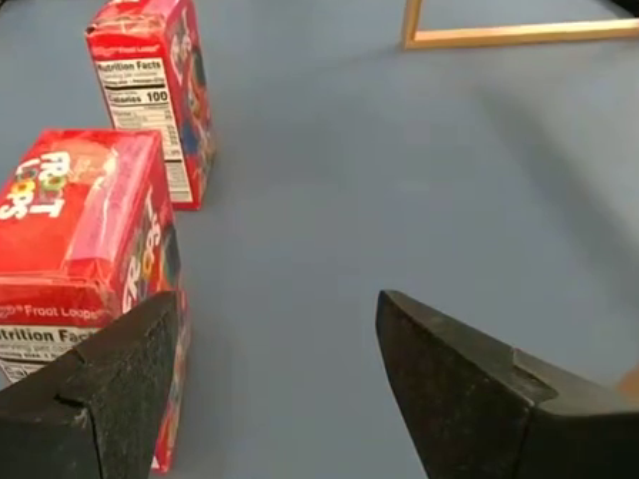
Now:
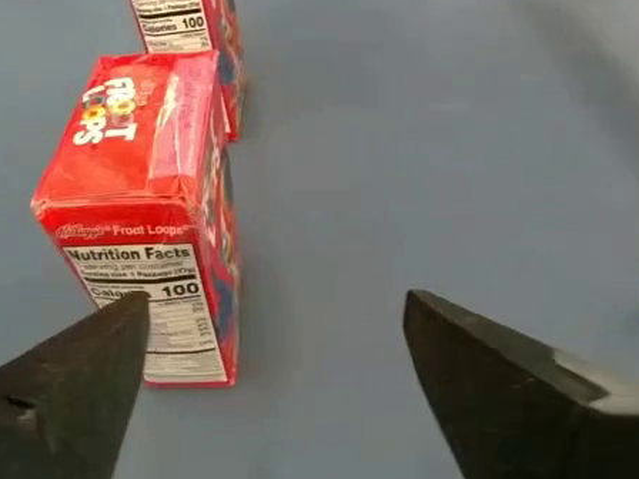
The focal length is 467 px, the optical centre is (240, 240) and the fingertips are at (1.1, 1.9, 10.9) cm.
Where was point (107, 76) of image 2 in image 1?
[46, 149]
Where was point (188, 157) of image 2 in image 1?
[111, 239]
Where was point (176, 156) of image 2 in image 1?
[97, 237]
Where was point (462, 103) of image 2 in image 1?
[420, 187]
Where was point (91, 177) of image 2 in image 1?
[8, 254]
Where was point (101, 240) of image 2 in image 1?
[12, 319]
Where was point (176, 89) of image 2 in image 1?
[111, 167]
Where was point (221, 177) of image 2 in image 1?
[161, 253]
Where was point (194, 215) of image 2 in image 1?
[108, 300]
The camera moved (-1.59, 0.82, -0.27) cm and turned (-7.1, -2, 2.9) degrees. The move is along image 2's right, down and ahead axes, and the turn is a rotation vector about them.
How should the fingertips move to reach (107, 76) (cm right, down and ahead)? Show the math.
Same point in image 1: (46, 149)
Lens distortion: small
With the camera's turn undone = (46, 149) rotated by (7.1, 2, -2.9) degrees = (53, 99)
Shift in x = 53 - 107 = -54 px
Pixels from centre = 53 - 240 = -187 px
Depth = (focal length × move right - pixels from centre × move ahead) / shift = (467 × (-1.59) - (-187) × (-0.27)) / (-54) = (-742.53 - 50.49) / (-54) = -793.02 / (-54) = 14.7 cm
Right of the camera = (x - centre x) × depth / focal length = (107 - 240) × 14.7 / 467 = -4.2 cm
Down from the camera = (y - centre y) × depth / focal length = (76 - 240) × 14.7 / 467 = -5.2 cm
Offset = (right, down, depth) - fingertips = (-4.2, -5.2, 14.7) - (1.1, 1.9, 10.9) = (-5.3, -7.1, 3.8) cm
Between the fingers? no
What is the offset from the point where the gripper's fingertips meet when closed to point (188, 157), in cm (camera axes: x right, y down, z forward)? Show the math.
Same point in image 1: (111, 239)
Lens distortion: small
With the camera's turn undone = (111, 239) rotated by (7.1, 2, -2.9) degrees = (126, 187)
Shift in x = 126 - 188 = -62 px
Pixels from centre = 126 - 240 = -114 px
Depth = (focal length × move right - pixels from centre × move ahead) / shift = (467 × (-1.59) - (-114) × (-0.27)) / (-62) = (-742.53 - 30.78) / (-62) = -773.31 / (-62) = 12.5 cm
Right of the camera = (x - centre x) × depth / focal length = (188 - 240) × 12.5 / 467 = -1.4 cm
Down from the camera = (y - centre y) × depth / focal length = (157 - 240) × 12.5 / 467 = -2.2 cm
Offset = (right, down, depth) - fingertips = (-1.4, -2.2, 12.5) - (1.1, 1.9, 10.9) = (-2.5, -4.1, 1.6) cm
Between the fingers? no
